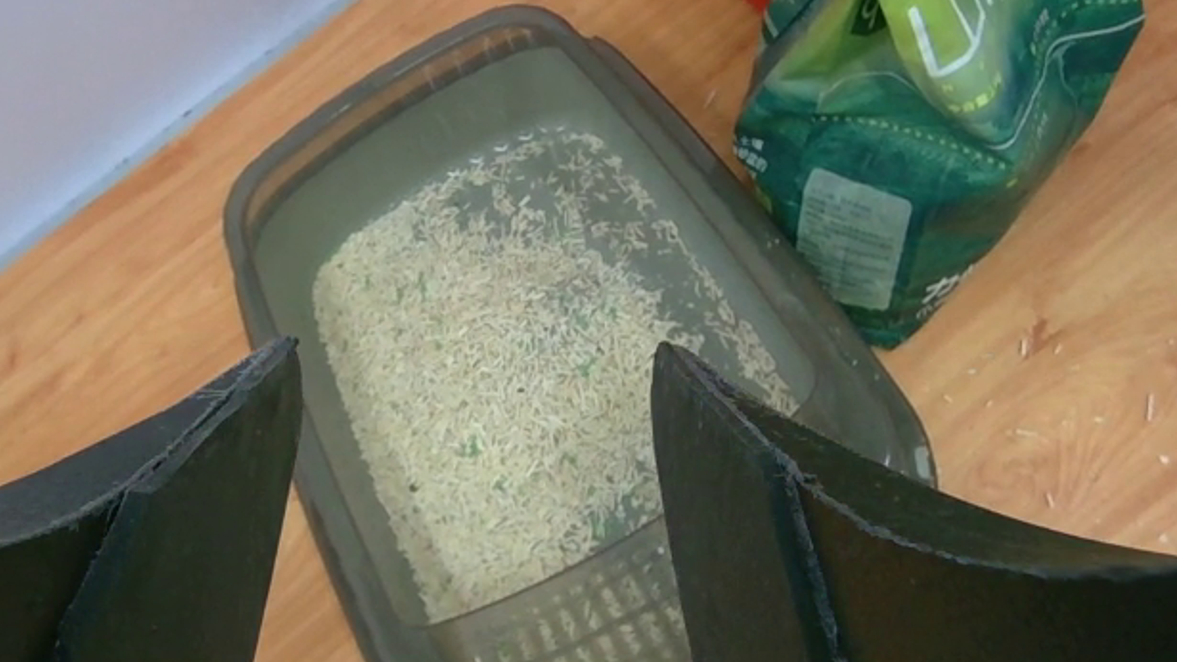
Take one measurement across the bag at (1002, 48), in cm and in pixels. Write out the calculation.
True size ≈ 16.0 cm
Endpoints: (753, 80), (1138, 31)
Apparent size = √((1138 − 753)² + (80 − 31)²) = 388 px
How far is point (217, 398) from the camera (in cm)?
11.1
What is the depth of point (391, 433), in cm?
47.1
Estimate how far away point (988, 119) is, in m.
0.30
